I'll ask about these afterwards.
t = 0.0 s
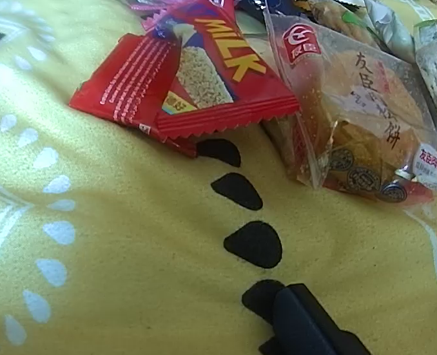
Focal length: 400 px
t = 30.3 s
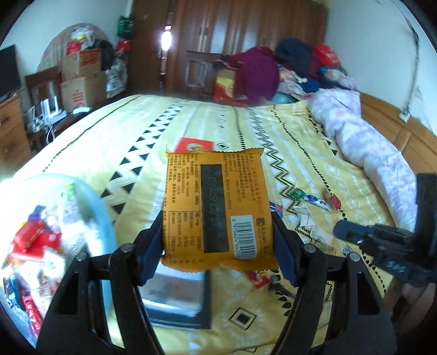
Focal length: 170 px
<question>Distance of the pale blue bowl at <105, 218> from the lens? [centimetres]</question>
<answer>18.6</answer>
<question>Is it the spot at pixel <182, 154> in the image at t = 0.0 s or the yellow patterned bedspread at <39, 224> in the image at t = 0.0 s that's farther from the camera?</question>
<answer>spot at pixel <182, 154> in the image at t = 0.0 s</answer>
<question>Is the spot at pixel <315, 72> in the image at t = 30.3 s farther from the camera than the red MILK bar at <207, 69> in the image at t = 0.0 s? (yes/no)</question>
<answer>Yes.</answer>
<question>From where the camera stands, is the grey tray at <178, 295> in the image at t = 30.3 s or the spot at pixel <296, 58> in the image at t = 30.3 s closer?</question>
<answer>grey tray at <178, 295> in the image at t = 30.3 s</answer>
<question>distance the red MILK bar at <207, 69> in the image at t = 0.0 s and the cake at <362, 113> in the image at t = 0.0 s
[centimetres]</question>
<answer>5.1</answer>
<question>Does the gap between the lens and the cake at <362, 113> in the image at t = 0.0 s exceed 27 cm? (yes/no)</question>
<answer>No.</answer>
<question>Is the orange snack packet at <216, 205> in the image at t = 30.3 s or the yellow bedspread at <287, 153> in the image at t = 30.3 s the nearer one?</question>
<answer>orange snack packet</answer>
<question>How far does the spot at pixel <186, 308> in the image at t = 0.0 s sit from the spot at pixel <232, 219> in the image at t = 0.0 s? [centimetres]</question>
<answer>3.3</answer>
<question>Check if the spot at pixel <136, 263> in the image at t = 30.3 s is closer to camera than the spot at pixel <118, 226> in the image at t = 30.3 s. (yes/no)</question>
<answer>Yes.</answer>
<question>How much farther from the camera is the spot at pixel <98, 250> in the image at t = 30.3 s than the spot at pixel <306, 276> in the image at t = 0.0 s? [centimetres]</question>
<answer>5.4</answer>
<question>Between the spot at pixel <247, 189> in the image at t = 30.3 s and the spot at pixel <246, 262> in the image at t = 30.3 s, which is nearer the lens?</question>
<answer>spot at pixel <246, 262> in the image at t = 30.3 s</answer>
